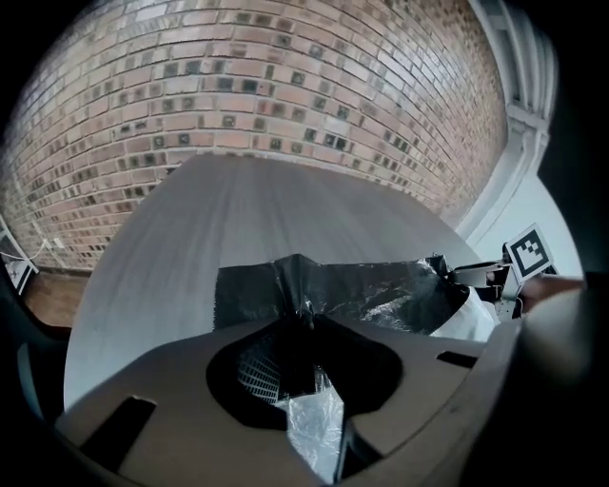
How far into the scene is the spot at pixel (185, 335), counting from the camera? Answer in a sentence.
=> The spot at pixel (185, 335) sits about 0.077 m away.
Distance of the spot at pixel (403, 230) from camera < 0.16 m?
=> Nope
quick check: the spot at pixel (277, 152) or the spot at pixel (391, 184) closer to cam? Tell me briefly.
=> Going with the spot at pixel (277, 152).
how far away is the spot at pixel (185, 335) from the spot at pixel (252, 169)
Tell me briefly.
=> Around 0.381 m.
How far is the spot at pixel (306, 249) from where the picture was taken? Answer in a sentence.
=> The depth is 0.180 m.
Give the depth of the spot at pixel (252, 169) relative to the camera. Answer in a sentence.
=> The camera is 0.349 m from the spot at pixel (252, 169).
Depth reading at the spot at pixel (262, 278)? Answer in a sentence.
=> Its depth is about 0.126 m.
